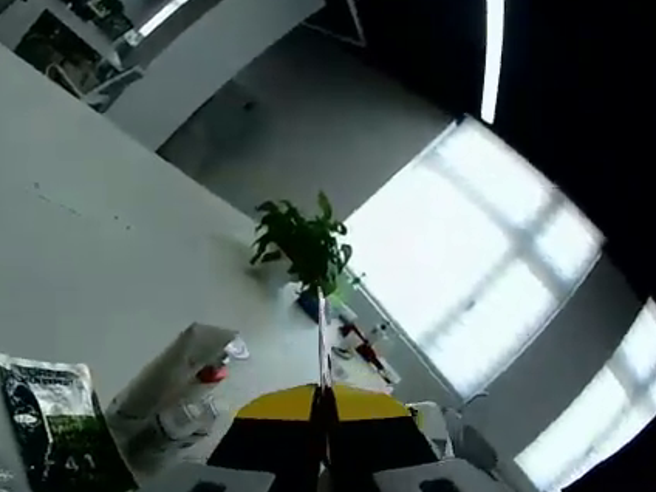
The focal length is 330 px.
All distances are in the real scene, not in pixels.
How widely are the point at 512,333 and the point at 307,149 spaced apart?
2.40m

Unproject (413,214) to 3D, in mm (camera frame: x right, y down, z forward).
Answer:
(709, -258, 2632)

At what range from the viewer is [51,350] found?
0.25m

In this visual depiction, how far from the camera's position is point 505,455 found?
1848mm

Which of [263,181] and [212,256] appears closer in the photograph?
[212,256]

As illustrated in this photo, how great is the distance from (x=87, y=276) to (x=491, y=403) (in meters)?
2.52

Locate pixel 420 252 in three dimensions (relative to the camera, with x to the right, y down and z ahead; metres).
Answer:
(0.732, 0.057, 2.539)

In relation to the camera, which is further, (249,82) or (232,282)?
(249,82)

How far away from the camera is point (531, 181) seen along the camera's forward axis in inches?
92.51

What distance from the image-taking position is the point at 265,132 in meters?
3.17

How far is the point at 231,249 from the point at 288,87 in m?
2.79

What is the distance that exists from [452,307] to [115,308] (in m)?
2.35

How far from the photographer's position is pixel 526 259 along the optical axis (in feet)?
7.34

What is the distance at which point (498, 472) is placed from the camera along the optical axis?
1.81 meters

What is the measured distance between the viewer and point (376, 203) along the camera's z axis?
2.75m

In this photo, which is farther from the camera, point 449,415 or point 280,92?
point 280,92

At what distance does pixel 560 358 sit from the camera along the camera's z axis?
193.4 centimetres

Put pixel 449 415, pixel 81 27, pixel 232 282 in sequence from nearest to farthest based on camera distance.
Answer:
pixel 449 415 < pixel 232 282 < pixel 81 27

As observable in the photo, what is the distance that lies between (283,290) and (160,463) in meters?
1.00

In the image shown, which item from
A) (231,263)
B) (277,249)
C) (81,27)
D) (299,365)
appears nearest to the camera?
(299,365)

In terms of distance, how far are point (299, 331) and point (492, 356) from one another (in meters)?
1.82

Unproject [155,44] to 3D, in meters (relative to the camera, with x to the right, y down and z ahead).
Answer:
(-1.523, -1.801, 2.218)

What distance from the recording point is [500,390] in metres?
2.02
